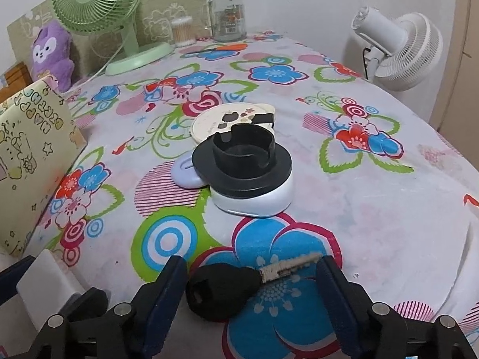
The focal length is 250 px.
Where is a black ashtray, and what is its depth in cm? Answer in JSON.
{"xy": [243, 161], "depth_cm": 13.1}
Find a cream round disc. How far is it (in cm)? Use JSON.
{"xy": [222, 121], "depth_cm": 21.0}
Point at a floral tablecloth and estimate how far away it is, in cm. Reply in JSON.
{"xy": [392, 204], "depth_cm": 14.5}
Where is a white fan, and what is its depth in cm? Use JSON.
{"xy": [404, 46], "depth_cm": 48.8}
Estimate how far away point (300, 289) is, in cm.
11.6
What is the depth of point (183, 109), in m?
0.25
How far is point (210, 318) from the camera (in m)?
0.11
